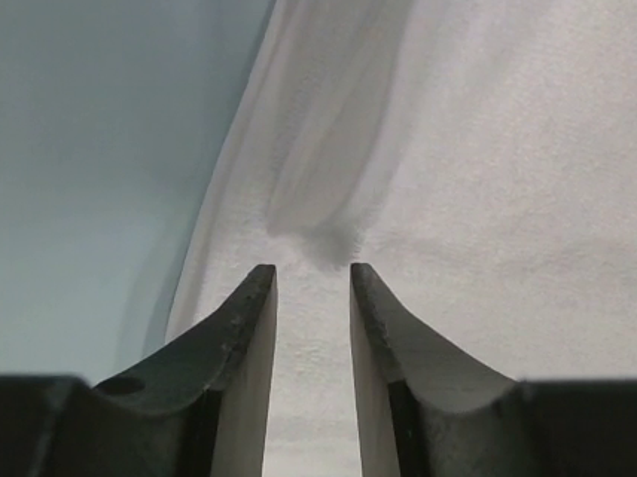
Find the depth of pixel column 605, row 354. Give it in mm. About 216 mm
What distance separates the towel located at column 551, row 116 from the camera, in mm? About 160 mm
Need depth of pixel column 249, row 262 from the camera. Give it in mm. About 169 mm
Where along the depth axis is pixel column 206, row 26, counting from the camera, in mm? About 137 mm
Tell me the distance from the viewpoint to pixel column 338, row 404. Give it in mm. About 204 mm
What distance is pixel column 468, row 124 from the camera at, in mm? About 158 mm
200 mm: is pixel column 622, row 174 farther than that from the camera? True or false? False
